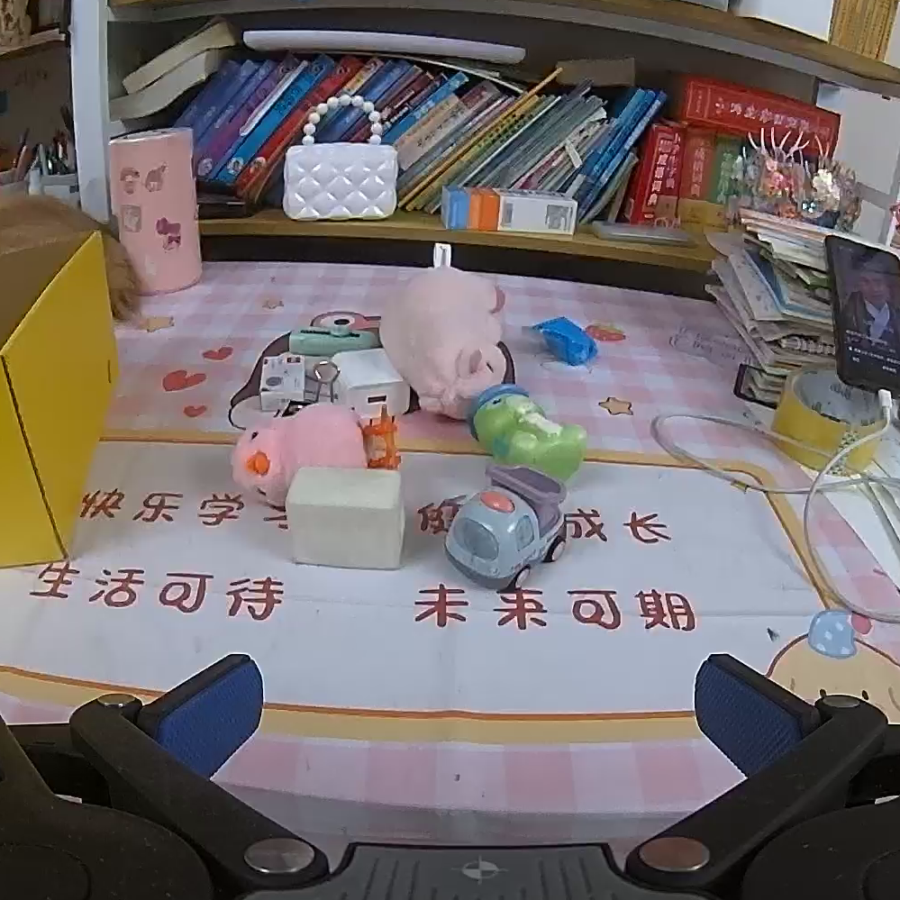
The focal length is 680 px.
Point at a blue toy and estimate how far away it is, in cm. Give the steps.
Location: (566, 340)
Edge pixels: (545, 320), (588, 363)
Size in the image = √((588 - 545)² + (363 - 320)²) = 61 px
Physical size ≈ 4.9 cm
Depth = focal length × physical size / size in the image = 680 × 4.9 / 61 = 54.6 cm
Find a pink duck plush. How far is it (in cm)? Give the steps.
Location: (298, 456)
Edge pixels: (235, 482), (359, 423)
Size in the image = √((359 - 235)² + (482 - 423)²) = 137 px
Physical size ≈ 7.3 cm
Depth = focal length × physical size / size in the image = 680 × 7.3 / 137 = 36.2 cm
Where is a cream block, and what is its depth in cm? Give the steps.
Location: (345, 519)
Edge pixels: (286, 517), (404, 520)
Size in the image = √((404 - 286)² + (520 - 517)²) = 118 px
Physical size ≈ 5.5 cm
Depth = focal length × physical size / size in the image = 680 × 5.5 / 118 = 31.7 cm
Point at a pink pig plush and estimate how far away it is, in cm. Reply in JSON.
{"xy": [442, 348], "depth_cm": 41.1}
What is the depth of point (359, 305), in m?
0.60
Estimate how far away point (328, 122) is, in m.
0.66
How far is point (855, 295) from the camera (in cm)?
46.1
